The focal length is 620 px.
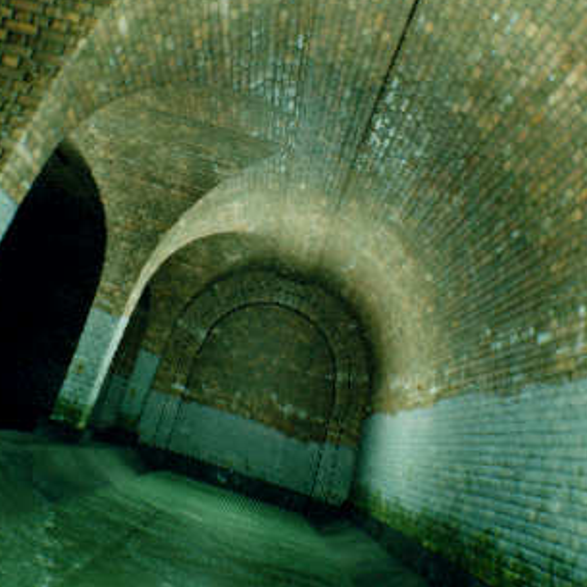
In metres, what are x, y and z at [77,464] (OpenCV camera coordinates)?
(-2.67, 2.02, 8.02)

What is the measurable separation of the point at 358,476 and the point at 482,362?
260 inches

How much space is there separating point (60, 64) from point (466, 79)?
3.52 meters

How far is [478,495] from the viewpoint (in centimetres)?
647

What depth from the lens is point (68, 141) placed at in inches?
380

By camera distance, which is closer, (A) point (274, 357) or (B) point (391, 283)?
(B) point (391, 283)

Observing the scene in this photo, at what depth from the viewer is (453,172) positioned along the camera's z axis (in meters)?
6.67

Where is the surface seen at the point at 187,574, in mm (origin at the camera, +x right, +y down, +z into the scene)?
(-968, 2426, 6081)

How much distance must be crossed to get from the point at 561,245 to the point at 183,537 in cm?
541

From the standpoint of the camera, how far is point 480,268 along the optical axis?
7.07m

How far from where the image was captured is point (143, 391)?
13.6 metres

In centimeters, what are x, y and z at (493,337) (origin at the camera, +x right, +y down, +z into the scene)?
(208, 39, 678)

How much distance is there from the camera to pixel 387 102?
6.43 metres

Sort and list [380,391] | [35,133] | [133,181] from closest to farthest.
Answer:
[35,133], [133,181], [380,391]

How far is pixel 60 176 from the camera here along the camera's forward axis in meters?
11.6

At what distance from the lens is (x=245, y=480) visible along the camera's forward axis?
13.9 metres

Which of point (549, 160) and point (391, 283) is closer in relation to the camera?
point (549, 160)

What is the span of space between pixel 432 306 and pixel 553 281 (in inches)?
141

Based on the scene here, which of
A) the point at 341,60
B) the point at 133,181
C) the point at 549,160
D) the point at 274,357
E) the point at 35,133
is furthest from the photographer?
the point at 274,357

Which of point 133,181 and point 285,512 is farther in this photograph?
point 285,512

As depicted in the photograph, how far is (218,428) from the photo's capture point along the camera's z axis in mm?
14162

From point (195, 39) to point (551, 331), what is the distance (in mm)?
4057

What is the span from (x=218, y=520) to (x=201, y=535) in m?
2.02
